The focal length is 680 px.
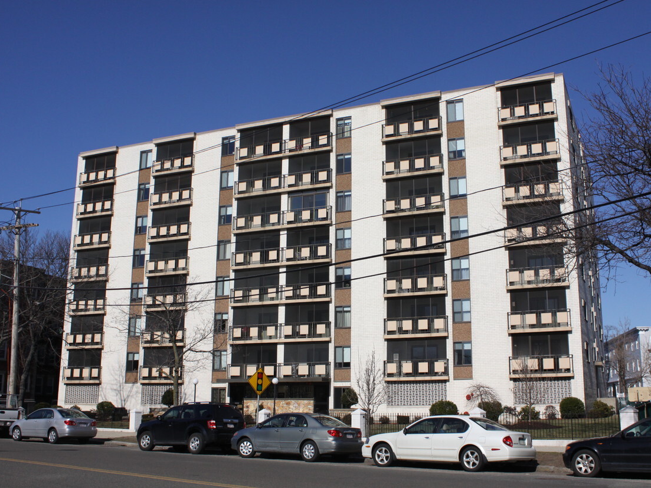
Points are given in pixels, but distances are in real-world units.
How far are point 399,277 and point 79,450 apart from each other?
25089mm

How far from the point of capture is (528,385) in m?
36.8

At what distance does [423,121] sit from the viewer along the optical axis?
45043mm

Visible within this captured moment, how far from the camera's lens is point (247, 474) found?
52.4 ft

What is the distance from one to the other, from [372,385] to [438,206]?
476 inches

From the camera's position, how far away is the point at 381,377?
141 ft

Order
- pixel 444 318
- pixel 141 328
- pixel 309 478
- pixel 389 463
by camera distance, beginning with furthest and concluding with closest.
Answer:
pixel 141 328 → pixel 444 318 → pixel 389 463 → pixel 309 478

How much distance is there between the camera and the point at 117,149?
5564 centimetres

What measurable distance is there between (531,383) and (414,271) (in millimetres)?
10487

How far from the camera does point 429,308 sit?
43.2m

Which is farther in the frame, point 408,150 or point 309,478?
point 408,150

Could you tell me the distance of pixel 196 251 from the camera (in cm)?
5065

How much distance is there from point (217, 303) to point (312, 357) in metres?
8.54

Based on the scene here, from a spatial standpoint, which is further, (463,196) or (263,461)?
(463,196)

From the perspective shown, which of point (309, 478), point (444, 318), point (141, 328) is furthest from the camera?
point (141, 328)

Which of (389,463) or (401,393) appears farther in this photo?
(401,393)

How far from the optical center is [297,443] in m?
20.9

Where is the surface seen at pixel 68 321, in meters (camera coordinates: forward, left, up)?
(53.34, 20.06, -6.03)

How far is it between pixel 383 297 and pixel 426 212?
615cm

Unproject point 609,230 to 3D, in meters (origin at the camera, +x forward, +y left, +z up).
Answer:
(20.33, -8.62, 0.41)

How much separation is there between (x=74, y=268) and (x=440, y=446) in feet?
142

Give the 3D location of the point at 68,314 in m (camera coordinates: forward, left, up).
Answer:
(54.82, 20.57, -5.68)

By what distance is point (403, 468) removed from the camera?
1880 centimetres
